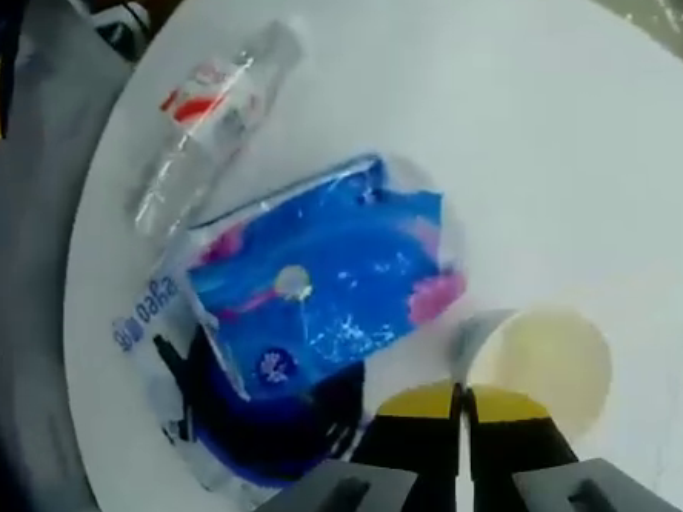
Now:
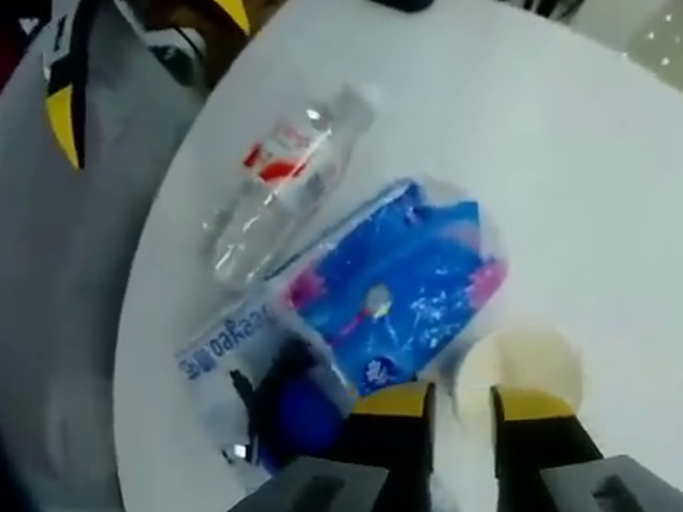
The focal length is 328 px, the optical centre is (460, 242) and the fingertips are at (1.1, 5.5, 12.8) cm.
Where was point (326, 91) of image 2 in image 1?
[254, 30]
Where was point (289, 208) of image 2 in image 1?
[207, 149]
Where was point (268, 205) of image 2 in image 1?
[183, 147]
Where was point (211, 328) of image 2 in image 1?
[140, 292]
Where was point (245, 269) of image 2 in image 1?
[167, 222]
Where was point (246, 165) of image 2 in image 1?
[163, 109]
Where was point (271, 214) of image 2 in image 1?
[187, 157]
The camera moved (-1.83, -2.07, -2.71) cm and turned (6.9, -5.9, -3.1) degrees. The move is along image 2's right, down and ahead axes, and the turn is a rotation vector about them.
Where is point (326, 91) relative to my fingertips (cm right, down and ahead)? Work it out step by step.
Same point in image 1: (254, 30)
Lens distortion: too large to triangulate
Estimated depth ≈ 25.5 cm
Right of the camera ≈ -12.0 cm
Down from the camera ≈ -13.6 cm
From the fingertips = (right, down, depth) − fingertips = (-12.0, -13.6, 25.5) − (1.1, 5.5, 12.8) = (-13.1, -19.1, 12.7) cm
Would closing now pinch that exact spot? no
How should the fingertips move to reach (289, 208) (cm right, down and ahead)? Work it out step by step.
Same point in image 1: (207, 149)
Lens distortion: too large to triangulate
Estimated depth ≈ 18.1 cm
Right of the camera ≈ -10.4 cm
Down from the camera ≈ -2.1 cm
From the fingertips = (right, down, depth) − fingertips = (-10.4, -2.1, 18.1) − (1.1, 5.5, 12.8) = (-11.5, -7.6, 5.3) cm
Would closing now pinch that exact spot? no
